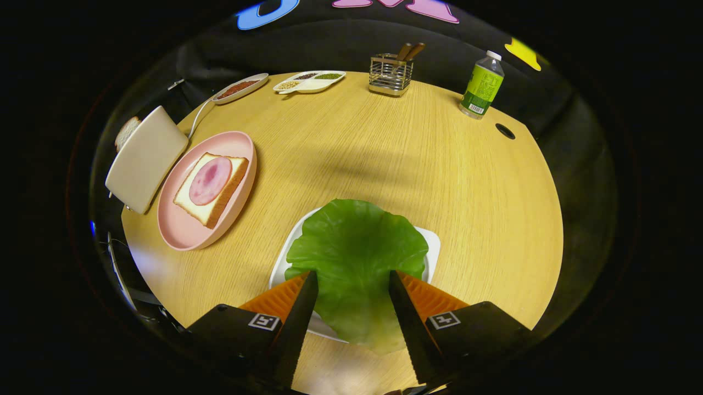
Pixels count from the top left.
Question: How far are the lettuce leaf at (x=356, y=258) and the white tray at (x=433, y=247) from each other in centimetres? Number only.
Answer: 7.7

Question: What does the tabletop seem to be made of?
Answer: The tabletop seems to be made of light-coloured wood.

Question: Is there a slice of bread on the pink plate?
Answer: Yes, there is a slice of bread on the pink plate.

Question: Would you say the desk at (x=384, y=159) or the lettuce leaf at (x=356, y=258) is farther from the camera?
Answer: desk

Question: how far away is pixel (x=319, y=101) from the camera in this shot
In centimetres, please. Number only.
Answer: 30.0

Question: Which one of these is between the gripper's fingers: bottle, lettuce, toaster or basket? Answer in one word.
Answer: Lettuce

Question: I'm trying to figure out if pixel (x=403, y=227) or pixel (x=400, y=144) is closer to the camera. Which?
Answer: pixel (x=403, y=227)

